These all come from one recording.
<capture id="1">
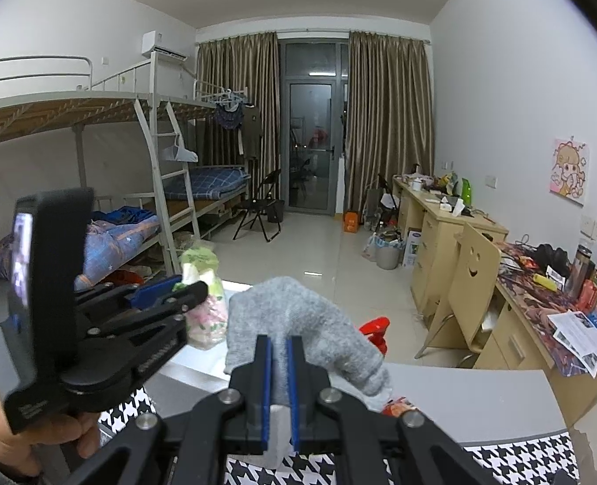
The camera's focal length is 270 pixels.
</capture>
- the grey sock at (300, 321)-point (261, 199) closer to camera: grey sock at (300, 321)
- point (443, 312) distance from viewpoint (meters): 1.3
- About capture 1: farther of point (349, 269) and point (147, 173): point (147, 173)
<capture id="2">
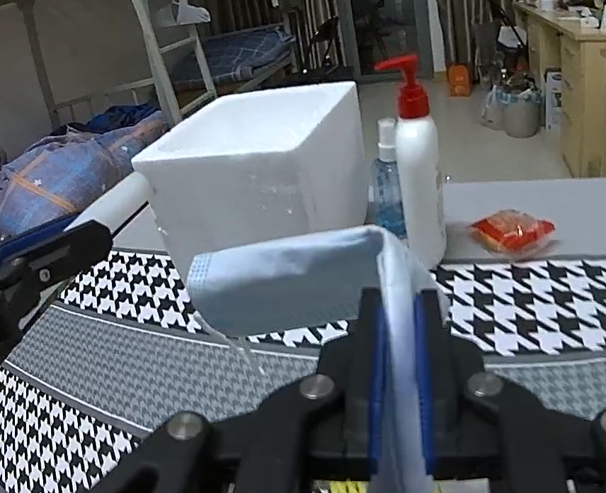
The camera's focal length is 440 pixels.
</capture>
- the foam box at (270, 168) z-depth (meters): 0.3
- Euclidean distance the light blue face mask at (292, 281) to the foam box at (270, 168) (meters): 0.2
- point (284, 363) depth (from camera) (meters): 0.4
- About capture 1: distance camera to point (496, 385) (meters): 0.4
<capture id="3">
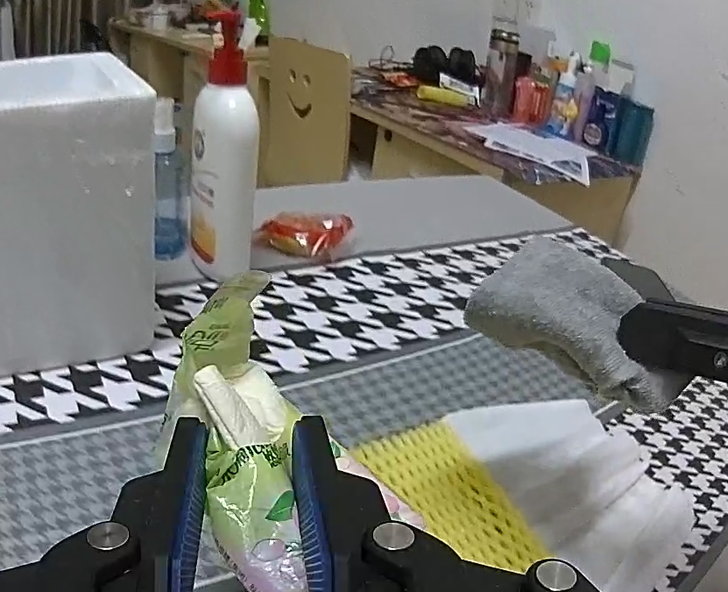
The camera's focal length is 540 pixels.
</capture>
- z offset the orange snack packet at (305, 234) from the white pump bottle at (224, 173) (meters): 0.1
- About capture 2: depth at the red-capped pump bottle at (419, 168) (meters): 0.3
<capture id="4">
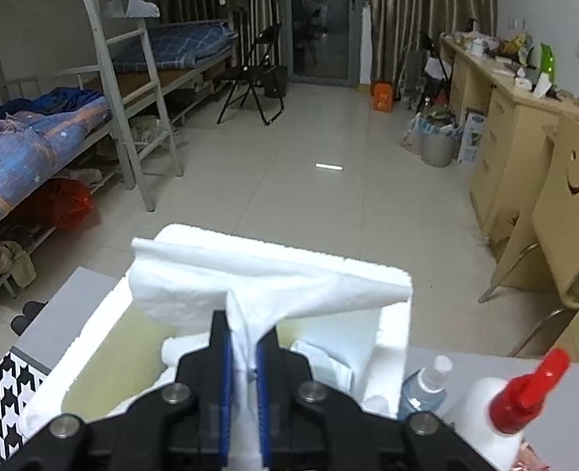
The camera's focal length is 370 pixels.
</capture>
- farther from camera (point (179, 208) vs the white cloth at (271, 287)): point (179, 208)
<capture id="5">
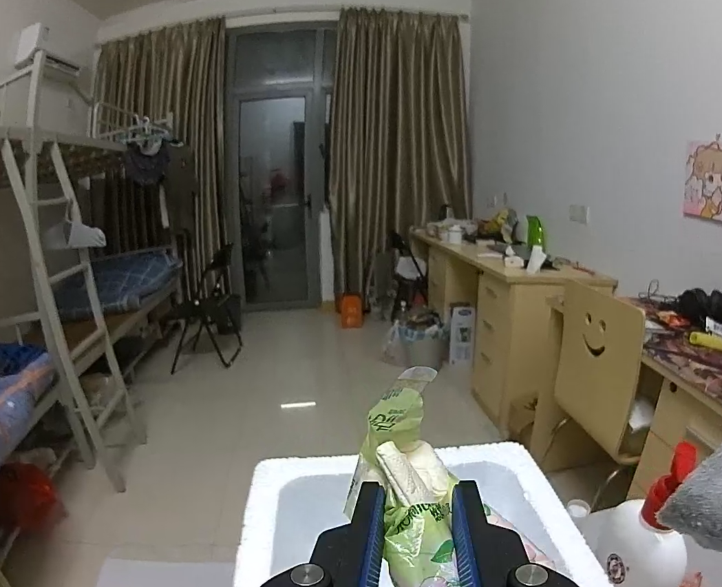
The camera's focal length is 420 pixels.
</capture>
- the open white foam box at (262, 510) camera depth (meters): 0.2
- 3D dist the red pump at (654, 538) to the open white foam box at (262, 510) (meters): 0.2
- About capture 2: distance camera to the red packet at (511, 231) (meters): 0.4
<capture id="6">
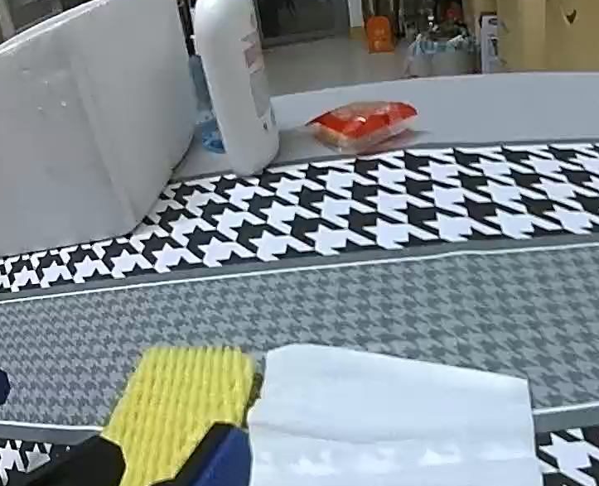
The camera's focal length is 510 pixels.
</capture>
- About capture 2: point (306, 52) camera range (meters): 3.6
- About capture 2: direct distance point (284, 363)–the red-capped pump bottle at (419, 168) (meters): 0.2
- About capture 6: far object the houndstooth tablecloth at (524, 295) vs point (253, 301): point (253, 301)
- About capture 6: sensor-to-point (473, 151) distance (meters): 0.3
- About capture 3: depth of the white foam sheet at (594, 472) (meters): 0.3
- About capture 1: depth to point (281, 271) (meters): 2.3
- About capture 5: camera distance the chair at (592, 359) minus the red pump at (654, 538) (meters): 0.9
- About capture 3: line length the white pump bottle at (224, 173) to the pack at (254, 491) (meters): 0.3
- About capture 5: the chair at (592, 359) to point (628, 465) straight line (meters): 0.3
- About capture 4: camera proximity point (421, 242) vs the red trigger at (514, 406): red trigger at (514, 406)
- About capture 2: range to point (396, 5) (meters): 3.3
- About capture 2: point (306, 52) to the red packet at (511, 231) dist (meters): 3.7
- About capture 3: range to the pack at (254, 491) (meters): 0.1
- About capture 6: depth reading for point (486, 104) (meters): 0.4
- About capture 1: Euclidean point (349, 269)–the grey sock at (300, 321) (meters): 2.3
